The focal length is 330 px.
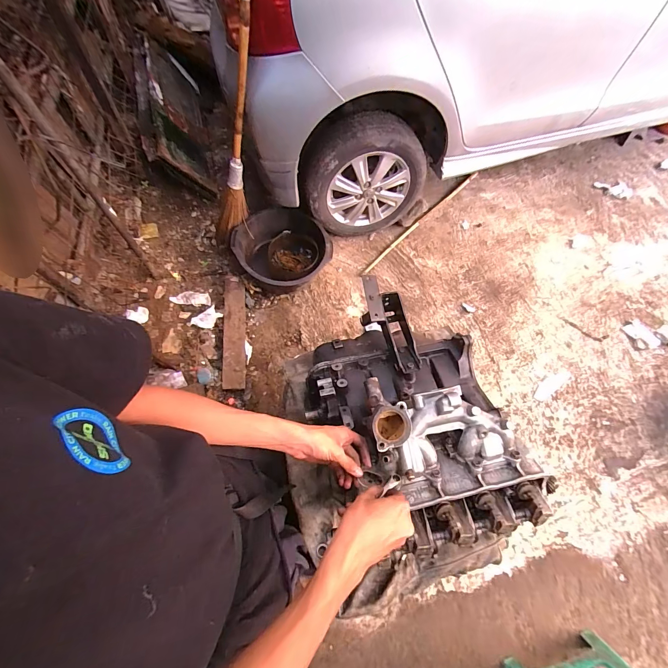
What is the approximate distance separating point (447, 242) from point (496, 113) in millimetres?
577

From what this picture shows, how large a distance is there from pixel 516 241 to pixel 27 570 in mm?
1991

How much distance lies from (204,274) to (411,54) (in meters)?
1.20

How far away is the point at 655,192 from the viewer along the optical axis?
5.864ft

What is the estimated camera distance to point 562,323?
1.52 m

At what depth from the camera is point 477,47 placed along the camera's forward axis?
1.14 meters

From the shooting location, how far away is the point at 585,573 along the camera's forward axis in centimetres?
112.4

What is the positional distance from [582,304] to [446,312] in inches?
25.12

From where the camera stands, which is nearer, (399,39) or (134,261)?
(399,39)

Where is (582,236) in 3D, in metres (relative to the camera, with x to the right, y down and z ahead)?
(1.286, -0.506, 1.687)

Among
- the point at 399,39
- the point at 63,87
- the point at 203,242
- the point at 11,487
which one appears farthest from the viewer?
the point at 203,242

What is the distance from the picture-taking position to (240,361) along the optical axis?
1.45 m

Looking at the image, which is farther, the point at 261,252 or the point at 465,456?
the point at 261,252

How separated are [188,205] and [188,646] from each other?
1.83 meters

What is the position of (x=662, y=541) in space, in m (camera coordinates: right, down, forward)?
(1.152, 0.727, 1.143)

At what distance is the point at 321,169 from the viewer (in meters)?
1.34

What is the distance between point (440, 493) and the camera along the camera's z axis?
529 mm

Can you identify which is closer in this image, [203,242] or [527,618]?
[527,618]

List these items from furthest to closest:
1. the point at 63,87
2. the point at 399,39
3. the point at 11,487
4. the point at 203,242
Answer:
the point at 203,242 > the point at 63,87 > the point at 399,39 > the point at 11,487

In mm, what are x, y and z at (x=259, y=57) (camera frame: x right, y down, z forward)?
(-238, -884, 1041)

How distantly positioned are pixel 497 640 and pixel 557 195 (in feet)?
6.65

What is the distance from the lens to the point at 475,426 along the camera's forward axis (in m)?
0.55

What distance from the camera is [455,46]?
111.6cm
